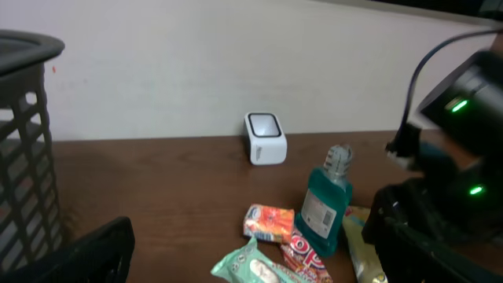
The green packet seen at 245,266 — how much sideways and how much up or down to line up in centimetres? The offset is 0.9 cm to the left and 21.7 cm down.
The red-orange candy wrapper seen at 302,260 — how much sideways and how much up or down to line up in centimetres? The offset is 7.2 cm to the right and 24.3 cm down.
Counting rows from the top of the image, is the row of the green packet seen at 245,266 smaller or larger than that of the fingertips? The row number is larger for the green packet seen at 245,266.
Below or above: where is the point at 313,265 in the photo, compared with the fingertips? In the photo, the point at 313,265 is below the fingertips.
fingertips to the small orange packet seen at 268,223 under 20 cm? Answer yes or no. no
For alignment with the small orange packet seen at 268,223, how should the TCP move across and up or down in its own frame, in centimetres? In the gripper's own frame, pointing the fingers straight at the small orange packet seen at 268,223 calls for a shift of 2.3 cm to the right and 20.5 cm down.
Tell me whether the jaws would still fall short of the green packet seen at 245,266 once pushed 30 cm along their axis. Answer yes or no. no
